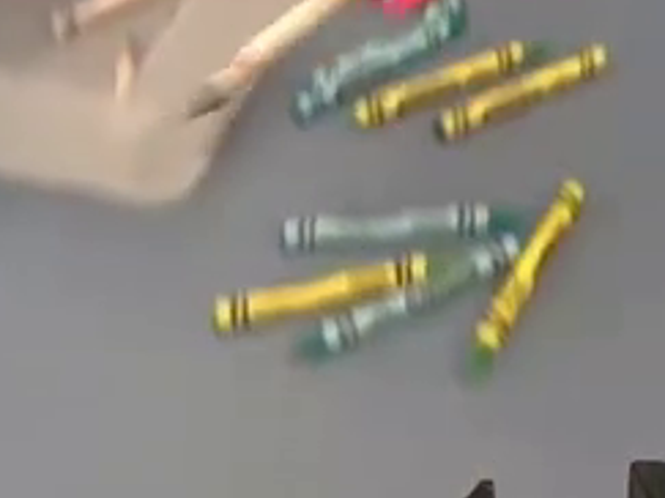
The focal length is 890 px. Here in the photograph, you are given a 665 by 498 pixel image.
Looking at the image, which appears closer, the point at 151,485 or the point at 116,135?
the point at 151,485

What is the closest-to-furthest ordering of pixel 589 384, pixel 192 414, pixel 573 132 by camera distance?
pixel 589 384, pixel 192 414, pixel 573 132

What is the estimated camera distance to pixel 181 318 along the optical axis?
33.4 centimetres

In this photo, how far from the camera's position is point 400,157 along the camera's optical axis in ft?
1.19

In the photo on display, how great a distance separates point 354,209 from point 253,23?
0.09 metres

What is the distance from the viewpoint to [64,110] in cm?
32.7

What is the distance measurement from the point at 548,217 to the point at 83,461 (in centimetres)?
18.4

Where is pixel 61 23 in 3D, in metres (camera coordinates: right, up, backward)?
(-0.121, 0.101, -0.437)

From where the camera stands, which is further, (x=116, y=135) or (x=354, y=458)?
(x=116, y=135)

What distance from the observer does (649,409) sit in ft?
0.91

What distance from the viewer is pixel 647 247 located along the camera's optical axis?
315 mm

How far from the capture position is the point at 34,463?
30.8 centimetres

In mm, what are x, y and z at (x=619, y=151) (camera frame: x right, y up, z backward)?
(114, 38, -345)

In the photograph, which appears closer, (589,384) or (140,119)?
(589,384)

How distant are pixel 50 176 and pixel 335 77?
122 millimetres

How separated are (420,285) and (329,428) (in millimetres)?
63

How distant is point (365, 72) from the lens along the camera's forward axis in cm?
39.0

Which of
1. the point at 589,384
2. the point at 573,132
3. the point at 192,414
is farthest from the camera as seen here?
the point at 573,132

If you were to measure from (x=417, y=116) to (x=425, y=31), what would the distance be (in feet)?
0.15

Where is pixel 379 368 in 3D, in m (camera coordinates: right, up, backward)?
(0.017, -0.041, -0.305)

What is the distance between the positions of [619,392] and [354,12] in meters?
0.23

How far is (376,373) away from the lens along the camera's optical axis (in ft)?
1.00

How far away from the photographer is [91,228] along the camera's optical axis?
36.9 cm
